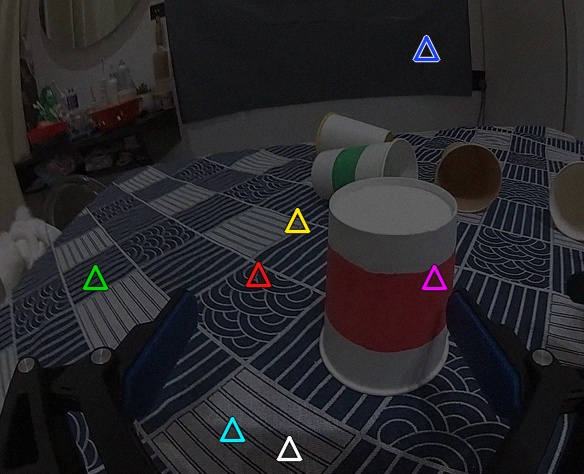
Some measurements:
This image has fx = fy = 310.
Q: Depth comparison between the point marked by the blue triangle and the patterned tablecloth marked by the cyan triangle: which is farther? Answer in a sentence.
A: As for the point marked by the blue triangle and the patterned tablecloth marked by the cyan triangle, the farther away is the point marked by the blue triangle.
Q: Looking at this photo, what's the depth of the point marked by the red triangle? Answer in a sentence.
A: The picture puts the point marked by the red triangle at a depth of 23.4 cm.
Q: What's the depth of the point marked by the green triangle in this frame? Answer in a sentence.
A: The range from the camera to the point marked by the green triangle is 24.8 cm.
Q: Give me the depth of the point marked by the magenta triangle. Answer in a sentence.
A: Looking through the camera, the point marked by the magenta triangle is about 10.8 cm away.
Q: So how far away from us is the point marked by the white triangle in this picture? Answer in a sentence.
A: The point marked by the white triangle is at a depth of 11.8 cm.
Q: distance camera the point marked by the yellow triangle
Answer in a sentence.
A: From the viewpoint of this photo, the point marked by the yellow triangle is 30.2 cm away.
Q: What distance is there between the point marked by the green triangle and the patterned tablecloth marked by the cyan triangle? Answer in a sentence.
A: Measured point to point, the point marked by the green triangle and the patterned tablecloth marked by the cyan triangle are 20.3 cm apart.
